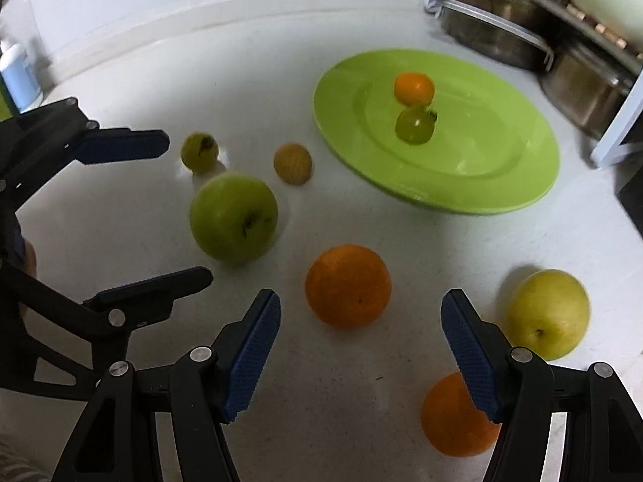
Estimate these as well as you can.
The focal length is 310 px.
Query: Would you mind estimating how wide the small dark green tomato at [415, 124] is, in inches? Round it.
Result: 1 in or so.
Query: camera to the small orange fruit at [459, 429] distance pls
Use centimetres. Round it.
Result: It's 10 cm away.
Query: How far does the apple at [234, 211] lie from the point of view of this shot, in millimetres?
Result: About 139 mm from the camera.
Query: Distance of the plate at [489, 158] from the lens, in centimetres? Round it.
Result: That's 23 cm.
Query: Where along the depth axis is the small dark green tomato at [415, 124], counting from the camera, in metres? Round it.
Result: The small dark green tomato at [415, 124] sits about 0.22 m away.
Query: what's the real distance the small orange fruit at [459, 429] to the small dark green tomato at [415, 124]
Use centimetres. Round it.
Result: I get 20 cm.
